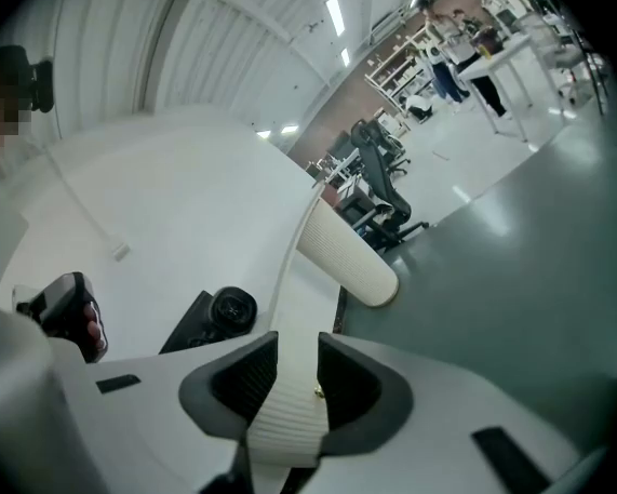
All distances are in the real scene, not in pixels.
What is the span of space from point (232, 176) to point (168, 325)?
1.091m

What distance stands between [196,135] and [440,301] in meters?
2.089

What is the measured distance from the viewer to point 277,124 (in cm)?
398.1

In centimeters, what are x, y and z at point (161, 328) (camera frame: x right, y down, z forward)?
(-58.1, 31.9, 46.1)

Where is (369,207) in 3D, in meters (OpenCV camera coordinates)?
(0.621, -0.411, 1.616)

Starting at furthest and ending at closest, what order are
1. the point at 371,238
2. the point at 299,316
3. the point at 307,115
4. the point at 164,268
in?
the point at 307,115 → the point at 371,238 → the point at 299,316 → the point at 164,268

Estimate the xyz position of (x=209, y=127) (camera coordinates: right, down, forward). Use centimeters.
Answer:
(-98.8, -124.1, 128.8)

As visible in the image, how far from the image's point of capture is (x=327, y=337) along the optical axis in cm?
9.5

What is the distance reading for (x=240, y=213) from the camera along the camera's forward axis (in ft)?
3.334

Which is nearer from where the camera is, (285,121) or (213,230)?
(213,230)

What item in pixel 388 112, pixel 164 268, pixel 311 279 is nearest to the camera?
pixel 164 268

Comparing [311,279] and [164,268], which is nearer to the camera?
[164,268]

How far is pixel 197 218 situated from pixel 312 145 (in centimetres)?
595.4

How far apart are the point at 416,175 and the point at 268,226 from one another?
2237 mm

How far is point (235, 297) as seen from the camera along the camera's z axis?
0.662 ft

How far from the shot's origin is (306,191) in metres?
1.721

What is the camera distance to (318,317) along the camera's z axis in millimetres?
1004

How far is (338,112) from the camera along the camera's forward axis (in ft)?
15.223

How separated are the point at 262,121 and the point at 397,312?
14.238 feet

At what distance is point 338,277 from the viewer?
856 millimetres

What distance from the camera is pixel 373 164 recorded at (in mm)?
1135

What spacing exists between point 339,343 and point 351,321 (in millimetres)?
1078

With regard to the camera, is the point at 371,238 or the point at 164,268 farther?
the point at 371,238
